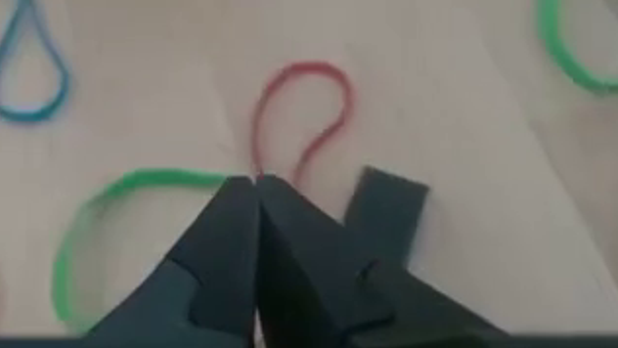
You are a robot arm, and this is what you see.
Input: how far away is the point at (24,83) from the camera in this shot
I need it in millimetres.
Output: 204mm
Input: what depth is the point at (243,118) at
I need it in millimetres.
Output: 206mm
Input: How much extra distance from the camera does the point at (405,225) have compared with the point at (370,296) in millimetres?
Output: 115mm
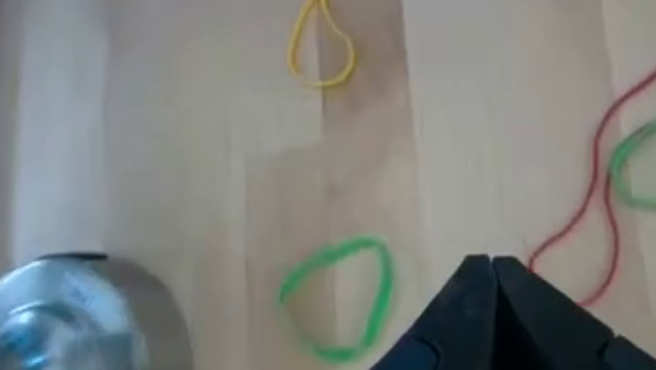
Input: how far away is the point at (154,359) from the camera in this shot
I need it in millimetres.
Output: 301mm
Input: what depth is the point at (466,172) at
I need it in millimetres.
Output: 265mm
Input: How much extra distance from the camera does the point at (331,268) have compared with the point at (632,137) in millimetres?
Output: 57mm
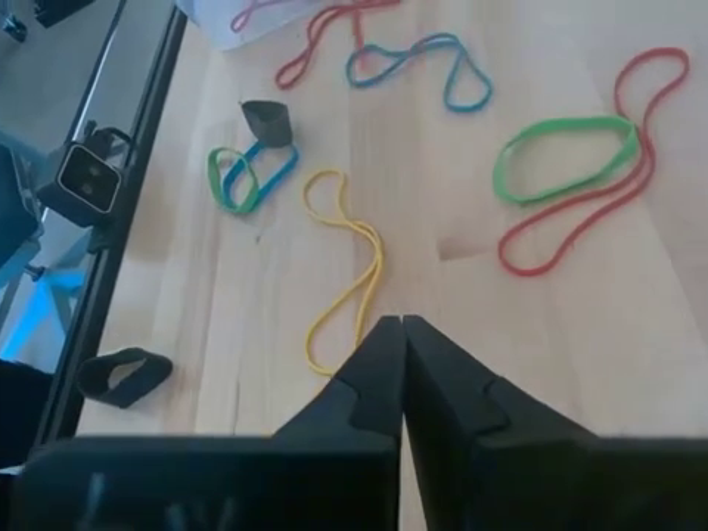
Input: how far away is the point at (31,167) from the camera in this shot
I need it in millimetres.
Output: 1341mm
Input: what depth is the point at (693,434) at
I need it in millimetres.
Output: 165mm
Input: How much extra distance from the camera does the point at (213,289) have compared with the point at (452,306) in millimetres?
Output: 70mm
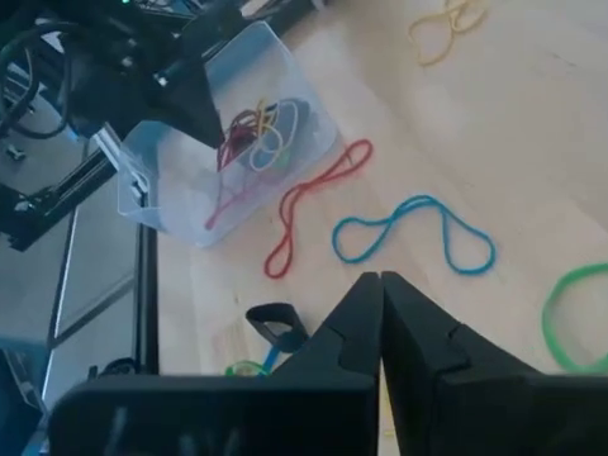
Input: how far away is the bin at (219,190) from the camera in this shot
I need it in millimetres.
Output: 382mm
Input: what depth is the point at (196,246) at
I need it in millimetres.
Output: 413mm
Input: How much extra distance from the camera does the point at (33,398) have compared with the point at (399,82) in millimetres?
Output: 836mm
